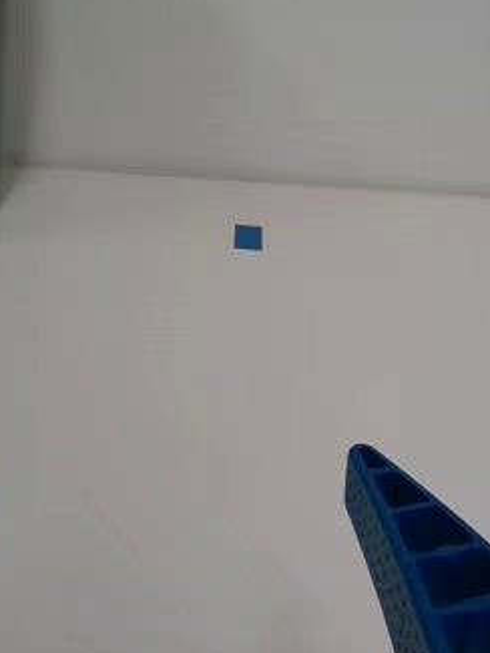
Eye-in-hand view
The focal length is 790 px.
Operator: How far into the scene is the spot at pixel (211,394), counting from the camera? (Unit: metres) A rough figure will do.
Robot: 0.39
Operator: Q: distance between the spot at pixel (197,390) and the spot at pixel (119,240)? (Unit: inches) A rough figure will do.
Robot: 7
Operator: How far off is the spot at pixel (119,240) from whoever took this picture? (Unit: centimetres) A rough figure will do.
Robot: 52
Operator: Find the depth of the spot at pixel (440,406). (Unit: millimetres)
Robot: 402
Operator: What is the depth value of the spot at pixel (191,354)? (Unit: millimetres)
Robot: 416
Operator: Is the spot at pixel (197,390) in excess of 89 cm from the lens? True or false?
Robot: False
